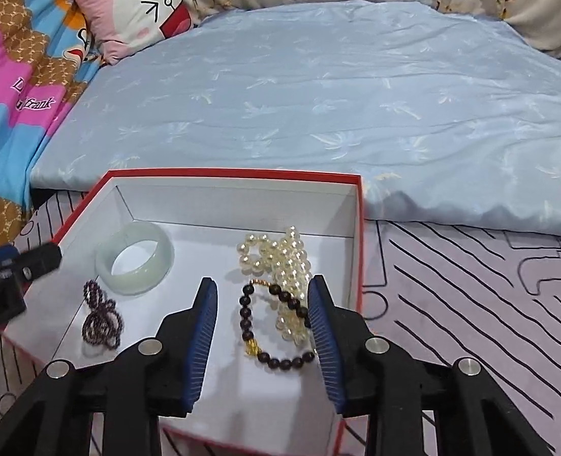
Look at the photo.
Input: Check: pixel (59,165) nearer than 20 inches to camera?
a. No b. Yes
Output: b.
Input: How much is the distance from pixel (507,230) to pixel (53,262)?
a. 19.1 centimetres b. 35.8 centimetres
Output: b.
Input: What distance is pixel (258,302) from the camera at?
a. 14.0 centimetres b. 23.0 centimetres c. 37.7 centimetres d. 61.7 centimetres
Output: b.
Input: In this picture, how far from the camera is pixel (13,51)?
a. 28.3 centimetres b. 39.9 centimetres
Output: b.
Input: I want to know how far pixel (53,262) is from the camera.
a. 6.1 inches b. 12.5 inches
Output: a.
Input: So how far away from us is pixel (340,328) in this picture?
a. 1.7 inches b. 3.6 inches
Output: b.
